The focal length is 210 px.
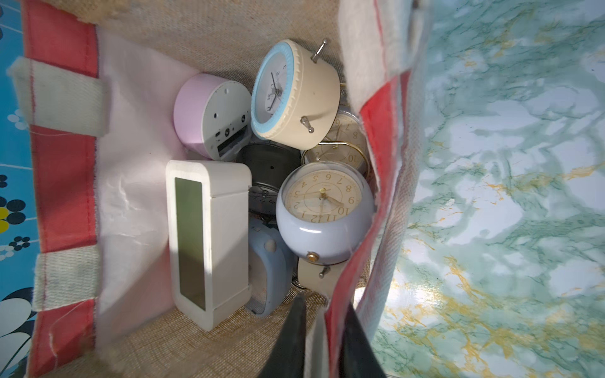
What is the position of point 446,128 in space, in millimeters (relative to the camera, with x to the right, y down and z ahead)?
(172, -68, 267)

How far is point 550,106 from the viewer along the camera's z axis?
234mm

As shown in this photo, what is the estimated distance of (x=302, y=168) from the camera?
19.8cm

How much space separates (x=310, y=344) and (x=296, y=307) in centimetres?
1.3

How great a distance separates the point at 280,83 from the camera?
0.19 meters

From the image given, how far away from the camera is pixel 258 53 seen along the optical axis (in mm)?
199

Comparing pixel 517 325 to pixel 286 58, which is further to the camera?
pixel 517 325

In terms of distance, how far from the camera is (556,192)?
0.23m

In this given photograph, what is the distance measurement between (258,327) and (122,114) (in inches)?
8.24

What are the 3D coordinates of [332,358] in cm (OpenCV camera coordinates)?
(0.7, 5.1, 6.6)

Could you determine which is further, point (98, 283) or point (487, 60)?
point (487, 60)

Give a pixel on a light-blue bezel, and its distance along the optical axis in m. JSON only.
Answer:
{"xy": [289, 77], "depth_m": 0.167}

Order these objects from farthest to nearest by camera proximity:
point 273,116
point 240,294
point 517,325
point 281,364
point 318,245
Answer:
1. point 517,325
2. point 240,294
3. point 273,116
4. point 318,245
5. point 281,364

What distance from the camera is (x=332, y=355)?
6.7 centimetres

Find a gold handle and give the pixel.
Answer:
(344, 143)

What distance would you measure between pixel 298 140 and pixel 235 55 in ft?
0.32

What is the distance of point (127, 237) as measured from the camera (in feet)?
0.59

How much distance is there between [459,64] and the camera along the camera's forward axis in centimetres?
26.3

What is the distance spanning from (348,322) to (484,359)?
309 mm
